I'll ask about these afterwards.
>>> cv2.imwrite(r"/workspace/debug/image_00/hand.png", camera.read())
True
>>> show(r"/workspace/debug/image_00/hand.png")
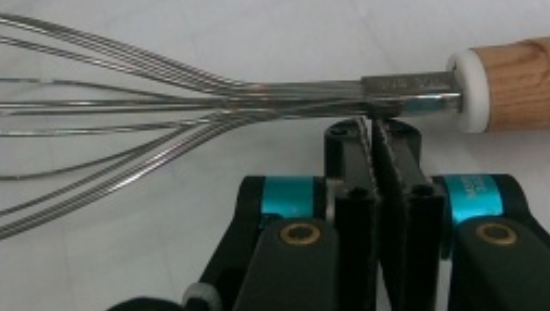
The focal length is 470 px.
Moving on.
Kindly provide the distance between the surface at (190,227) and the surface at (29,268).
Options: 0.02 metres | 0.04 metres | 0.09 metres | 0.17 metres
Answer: 0.04 metres
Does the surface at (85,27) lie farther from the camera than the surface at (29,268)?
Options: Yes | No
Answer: Yes
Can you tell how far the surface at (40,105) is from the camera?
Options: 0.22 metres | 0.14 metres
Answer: 0.14 metres
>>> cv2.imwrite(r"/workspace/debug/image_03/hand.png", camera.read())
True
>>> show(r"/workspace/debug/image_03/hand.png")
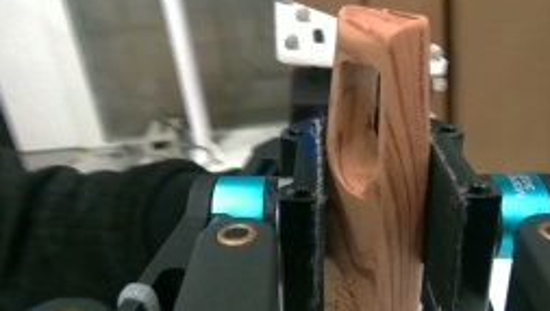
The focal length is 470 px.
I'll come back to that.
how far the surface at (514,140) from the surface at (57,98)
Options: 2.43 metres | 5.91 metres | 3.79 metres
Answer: 2.43 metres
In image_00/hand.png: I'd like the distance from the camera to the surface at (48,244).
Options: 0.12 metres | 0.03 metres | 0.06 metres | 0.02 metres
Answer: 0.12 metres
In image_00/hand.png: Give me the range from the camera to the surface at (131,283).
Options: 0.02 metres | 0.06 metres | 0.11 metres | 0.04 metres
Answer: 0.11 metres
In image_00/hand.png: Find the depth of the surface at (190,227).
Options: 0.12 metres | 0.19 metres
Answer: 0.12 metres
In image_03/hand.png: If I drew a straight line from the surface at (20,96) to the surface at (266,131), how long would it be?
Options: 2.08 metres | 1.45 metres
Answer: 1.45 metres
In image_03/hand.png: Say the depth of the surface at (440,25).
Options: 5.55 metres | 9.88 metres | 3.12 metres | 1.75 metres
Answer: 1.75 metres
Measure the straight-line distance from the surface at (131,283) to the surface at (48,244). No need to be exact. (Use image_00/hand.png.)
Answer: 0.03 metres
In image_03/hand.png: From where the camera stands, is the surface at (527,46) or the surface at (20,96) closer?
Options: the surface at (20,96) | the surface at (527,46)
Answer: the surface at (527,46)
